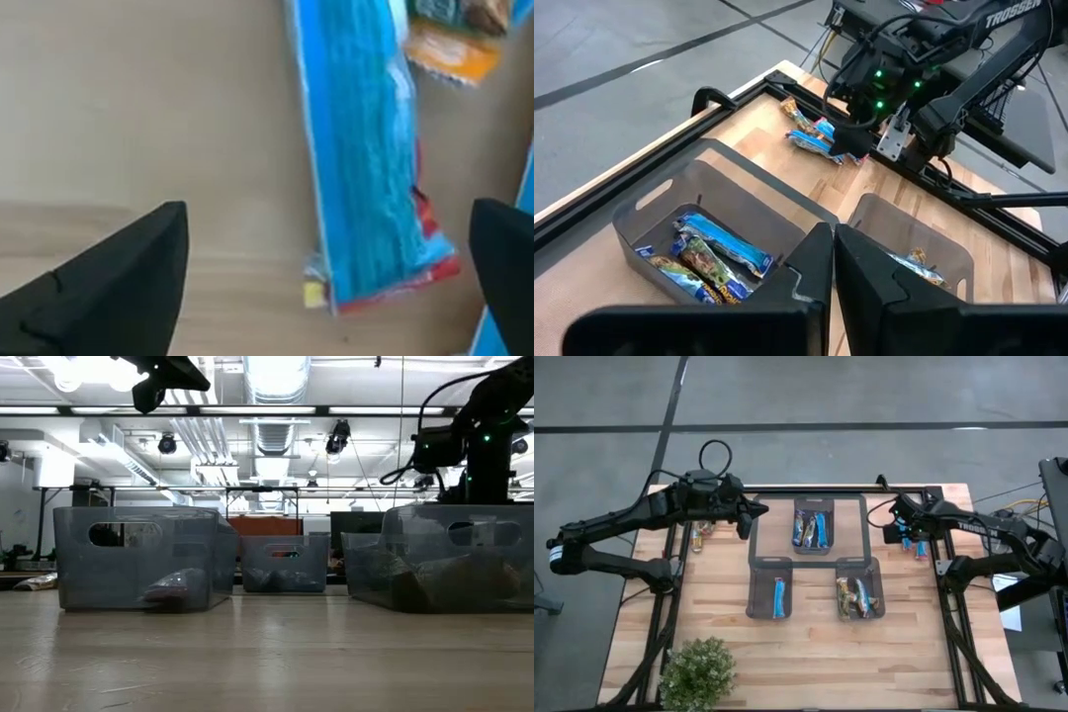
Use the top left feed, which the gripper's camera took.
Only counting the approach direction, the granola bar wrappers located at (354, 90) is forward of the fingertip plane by 0.023 meters.
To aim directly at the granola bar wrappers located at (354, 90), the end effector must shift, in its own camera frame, up.
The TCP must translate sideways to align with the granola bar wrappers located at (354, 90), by 0.004 meters to the right.
